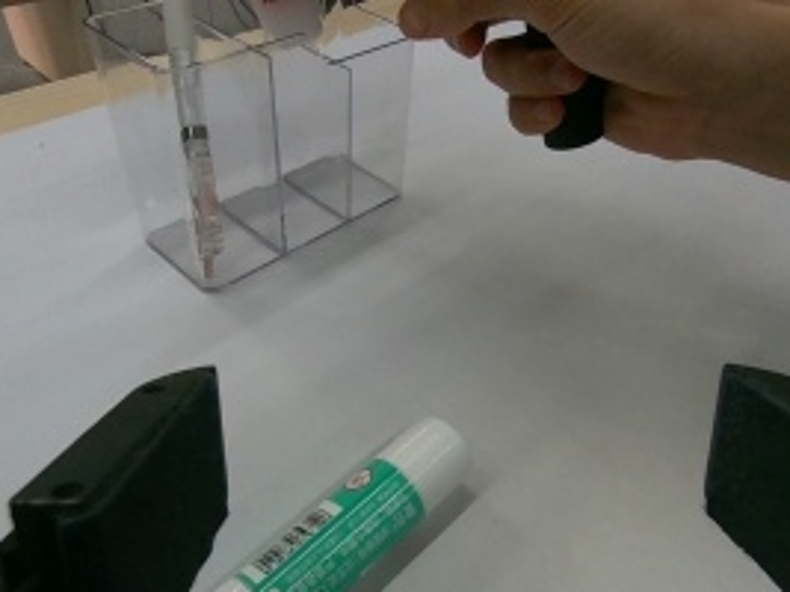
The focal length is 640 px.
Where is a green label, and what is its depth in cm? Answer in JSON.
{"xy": [326, 549], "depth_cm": 18.4}
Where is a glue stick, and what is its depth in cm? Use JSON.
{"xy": [294, 578], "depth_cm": 17.7}
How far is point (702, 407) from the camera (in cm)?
26.4
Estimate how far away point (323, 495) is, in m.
0.221
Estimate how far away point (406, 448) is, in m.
0.210
